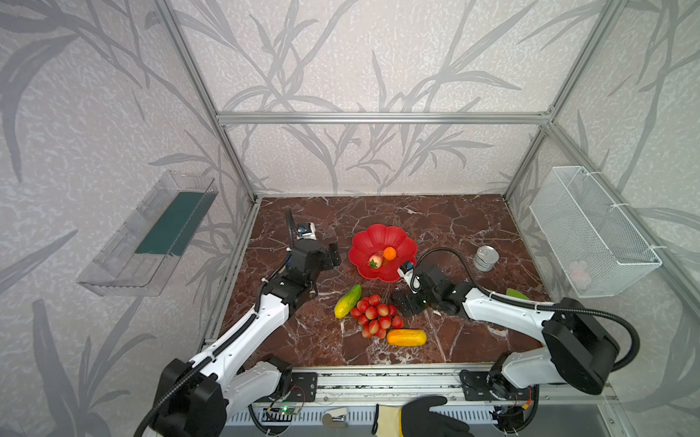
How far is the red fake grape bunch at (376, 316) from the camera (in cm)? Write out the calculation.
Edges: (367, 296), (386, 335)
Physical size ≈ 12.9 cm
Size in pixels = √((386 − 367)² + (335 − 296)²) = 43 px
Focal length ≈ 270 px
Depth = focal length × physical size / size in pixels = 270 × 12.9 / 43 = 81.0 cm
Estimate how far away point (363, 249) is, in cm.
103.6
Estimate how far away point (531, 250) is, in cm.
111.4
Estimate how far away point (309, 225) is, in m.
0.736
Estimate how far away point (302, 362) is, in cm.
79.9
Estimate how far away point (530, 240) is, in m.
1.132
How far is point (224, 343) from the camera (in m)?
0.450
